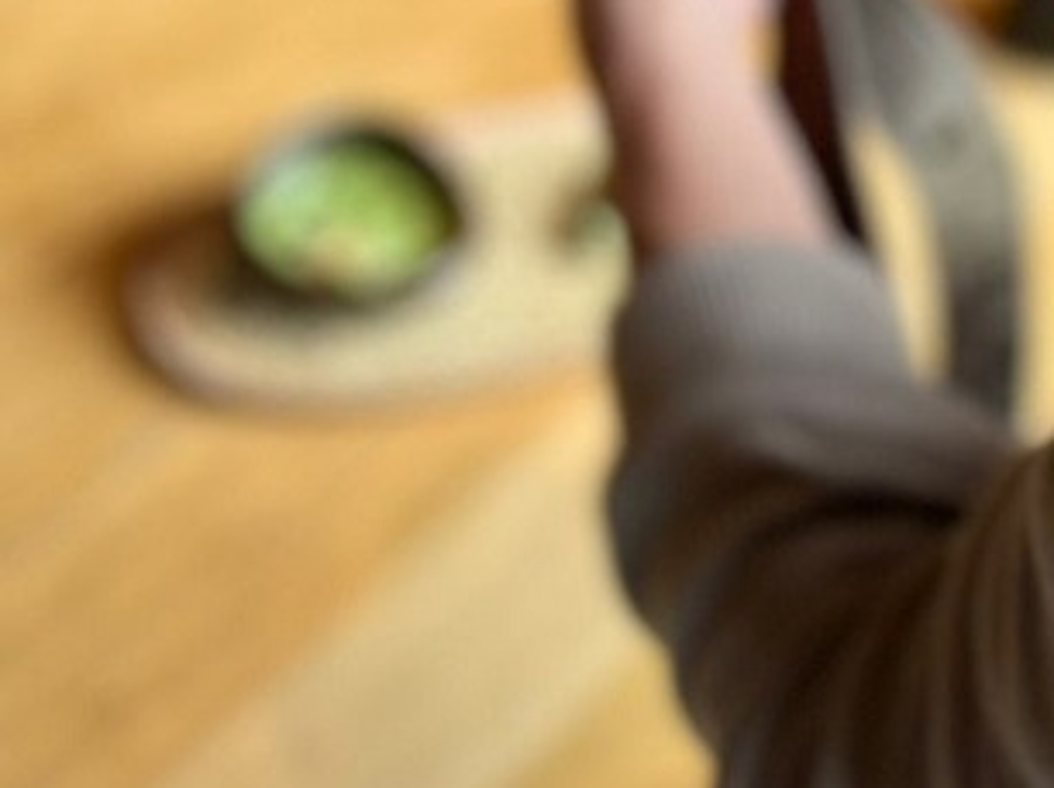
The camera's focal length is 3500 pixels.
Relative to the camera, the knit sleeve cuff located at (756, 321) sits at a depth of 40 inches.
In this image, the depth of the point at (811, 280) is roughly 41 inches.
Looking through the camera, the camera strap located at (917, 118) is about 46 inches away.
The point at (297, 486) lies at roughly 44 inches from the camera.
The distance of the camera strap located at (917, 118) from the point at (811, 280) is about 6 inches.
Going straight from the point at (528, 160) to the knit sleeve cuff located at (756, 321) covers 9 inches.
